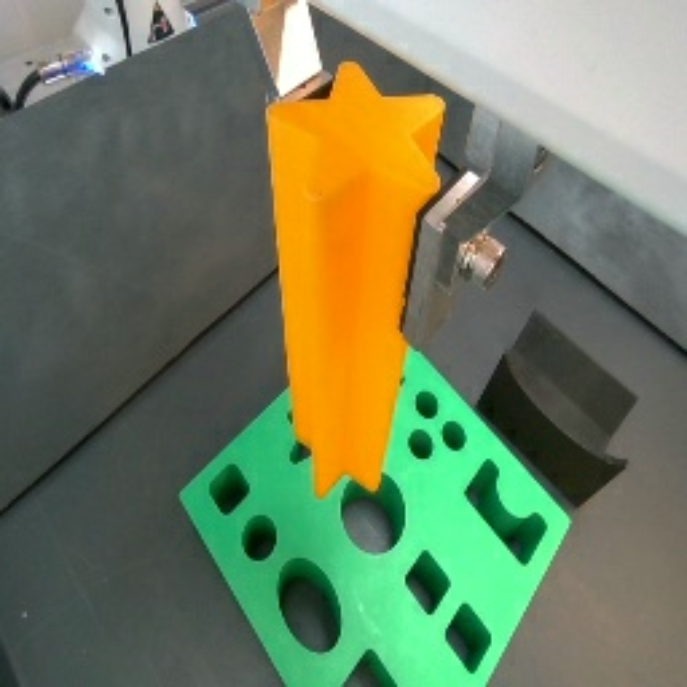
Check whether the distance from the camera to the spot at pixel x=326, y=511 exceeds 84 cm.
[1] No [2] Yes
[1]

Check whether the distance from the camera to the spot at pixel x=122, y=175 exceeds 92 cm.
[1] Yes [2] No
[2]

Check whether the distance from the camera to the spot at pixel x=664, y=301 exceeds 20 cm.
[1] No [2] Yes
[2]

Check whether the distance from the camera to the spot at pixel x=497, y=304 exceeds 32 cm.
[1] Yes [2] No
[1]

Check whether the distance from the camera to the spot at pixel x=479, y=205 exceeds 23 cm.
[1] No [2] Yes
[1]

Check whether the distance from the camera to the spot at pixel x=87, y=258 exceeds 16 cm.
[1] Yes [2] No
[1]

